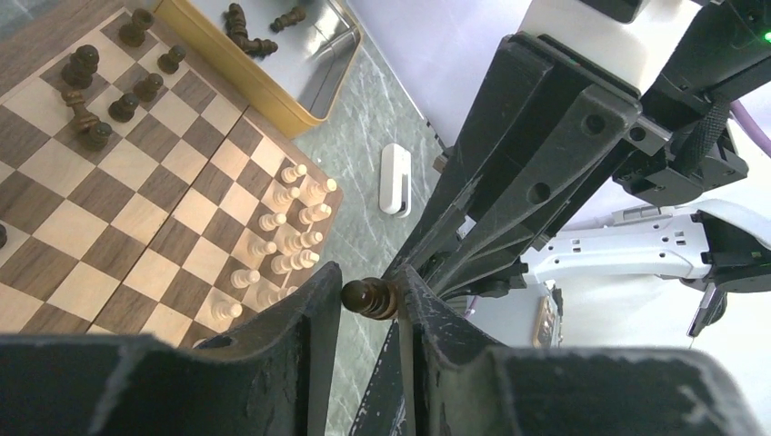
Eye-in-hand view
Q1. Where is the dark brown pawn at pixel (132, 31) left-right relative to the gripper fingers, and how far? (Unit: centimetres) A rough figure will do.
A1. 19 centimetres left

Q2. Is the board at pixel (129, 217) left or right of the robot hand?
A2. left

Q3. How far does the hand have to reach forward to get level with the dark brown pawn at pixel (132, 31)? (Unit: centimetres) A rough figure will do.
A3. around 22 centimetres

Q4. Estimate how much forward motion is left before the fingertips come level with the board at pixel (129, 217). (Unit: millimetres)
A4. around 100 millimetres

